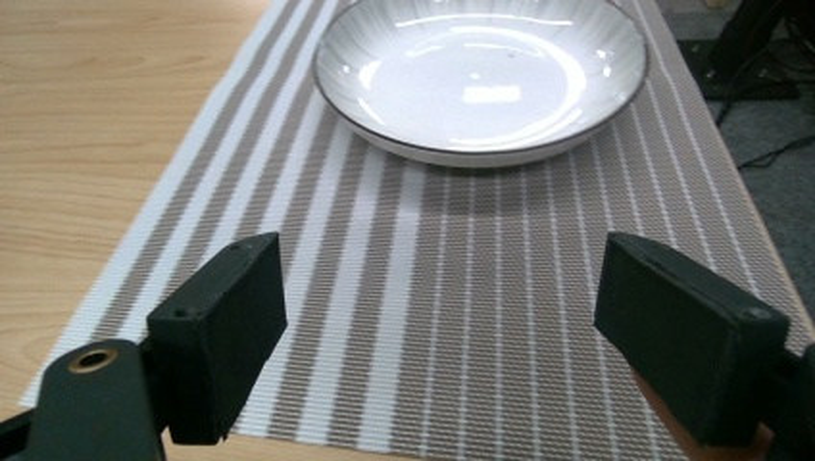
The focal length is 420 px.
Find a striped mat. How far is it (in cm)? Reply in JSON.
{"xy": [452, 279], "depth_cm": 18.3}
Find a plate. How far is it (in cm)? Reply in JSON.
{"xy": [481, 73], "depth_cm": 25.9}
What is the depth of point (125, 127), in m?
0.268
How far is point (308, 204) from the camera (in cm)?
21.5
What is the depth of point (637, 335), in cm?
8.1
